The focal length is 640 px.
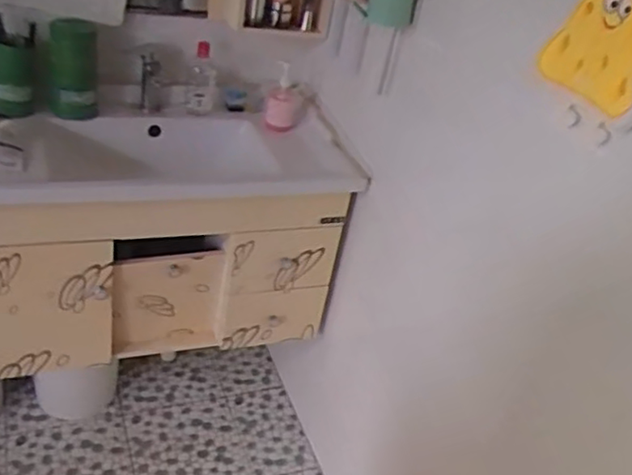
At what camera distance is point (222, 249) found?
1.445 m

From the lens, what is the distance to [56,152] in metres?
1.433

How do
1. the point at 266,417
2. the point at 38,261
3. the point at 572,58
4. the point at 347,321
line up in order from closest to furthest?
the point at 572,58 → the point at 38,261 → the point at 347,321 → the point at 266,417

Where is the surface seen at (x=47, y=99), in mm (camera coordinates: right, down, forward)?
(-617, -317, 1455)

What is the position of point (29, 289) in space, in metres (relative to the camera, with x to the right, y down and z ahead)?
(-0.587, 0.107, 1.298)

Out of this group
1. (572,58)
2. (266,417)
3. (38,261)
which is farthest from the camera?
(266,417)

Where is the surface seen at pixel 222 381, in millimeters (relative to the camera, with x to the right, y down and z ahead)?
(-294, 453, 2011)

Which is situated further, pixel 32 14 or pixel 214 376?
pixel 214 376

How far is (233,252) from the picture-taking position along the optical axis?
1441mm

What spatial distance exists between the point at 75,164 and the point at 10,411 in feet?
2.536

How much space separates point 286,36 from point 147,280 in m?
0.660

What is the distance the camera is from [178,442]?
1.797m

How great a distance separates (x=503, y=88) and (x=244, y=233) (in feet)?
2.028

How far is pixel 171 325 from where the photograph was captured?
154.3 cm

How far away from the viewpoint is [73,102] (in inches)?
57.29

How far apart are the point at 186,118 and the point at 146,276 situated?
41.7 cm

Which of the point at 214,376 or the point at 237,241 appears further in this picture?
the point at 214,376

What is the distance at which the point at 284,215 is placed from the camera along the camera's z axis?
140.4cm

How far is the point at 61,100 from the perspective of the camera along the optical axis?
1.449 metres

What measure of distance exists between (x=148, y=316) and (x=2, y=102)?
0.569 metres

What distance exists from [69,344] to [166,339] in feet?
0.771

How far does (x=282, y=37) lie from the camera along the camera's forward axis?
1542 millimetres

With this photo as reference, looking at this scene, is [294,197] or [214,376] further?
[214,376]
